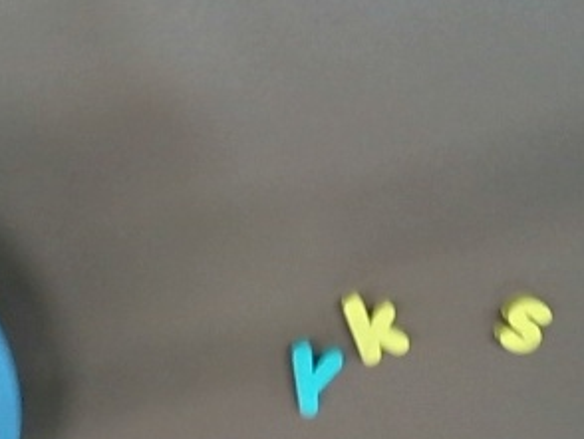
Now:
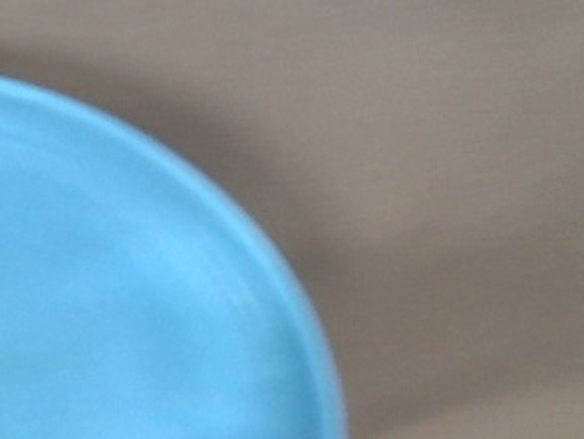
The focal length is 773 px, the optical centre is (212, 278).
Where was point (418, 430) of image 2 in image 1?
[93, 386]
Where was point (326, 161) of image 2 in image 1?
[13, 225]
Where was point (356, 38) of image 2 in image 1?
[21, 156]
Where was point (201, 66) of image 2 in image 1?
out of view
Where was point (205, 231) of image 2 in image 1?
out of view
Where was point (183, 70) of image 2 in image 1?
out of view
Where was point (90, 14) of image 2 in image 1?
out of view
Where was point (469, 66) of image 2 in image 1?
[91, 170]
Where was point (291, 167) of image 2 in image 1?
out of view
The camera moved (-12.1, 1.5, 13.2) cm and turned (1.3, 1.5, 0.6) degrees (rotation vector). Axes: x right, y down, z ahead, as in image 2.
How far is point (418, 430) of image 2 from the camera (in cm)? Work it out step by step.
Match in image 1: (93, 386)
Lens distortion: small
With the camera's turn undone = (93, 386) rotated by (-1.3, -1.5, -0.6) degrees = (73, 406)
Parallax in x = 73 − 418 = -345 px
Pixels from centre = 73 − 212 = -139 px
Depth = (focal length × move right − pixels from centre × move ahead) ÷ parallax = (773 × (-12.1) − (-139) × 13.2) ÷ (-345) = (-9353.3 − (-1834.8)) ÷ (-345) = -7518.5 ÷ (-345) = 21.8 cm
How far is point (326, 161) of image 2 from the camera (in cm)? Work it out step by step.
Match in image 1: (13, 225)
Lens distortion: small
With the camera's turn undone = (13, 225) rotated by (-1.3, -1.5, -0.6) degrees = (-9, 244)
Parallax in x = -9 − 326 = -335 px
Pixels from centre = -9 − 212 = -221 px
Depth = (focal length × move right − pixels from centre × move ahead) ÷ parallax = (773 × (-12.1) − (-221) × 13.2) ÷ (-335) = (-9353.3 − (-2917.2)) ÷ (-335) = -6436.1 ÷ (-335) = 19.2 cm
